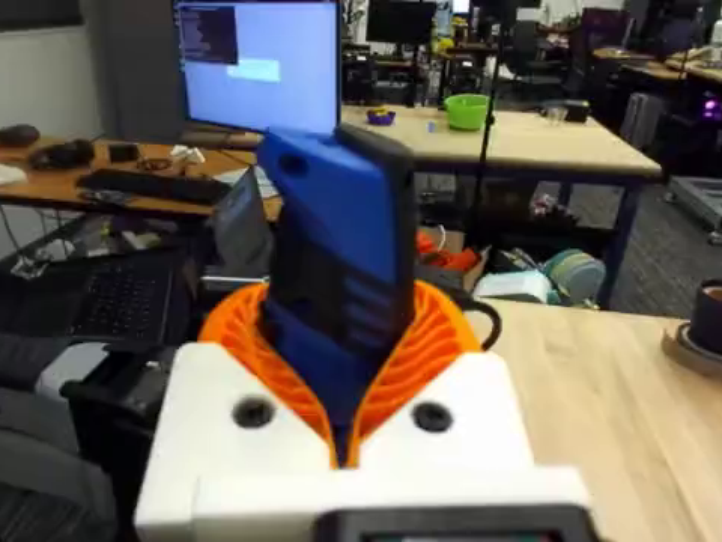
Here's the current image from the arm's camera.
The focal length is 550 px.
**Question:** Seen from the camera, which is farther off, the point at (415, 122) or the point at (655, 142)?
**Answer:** The point at (655, 142)

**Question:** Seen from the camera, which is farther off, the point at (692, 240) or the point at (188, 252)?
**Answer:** The point at (692, 240)

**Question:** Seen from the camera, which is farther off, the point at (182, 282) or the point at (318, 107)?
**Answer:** The point at (318, 107)

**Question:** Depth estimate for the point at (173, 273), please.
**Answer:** 0.89 m

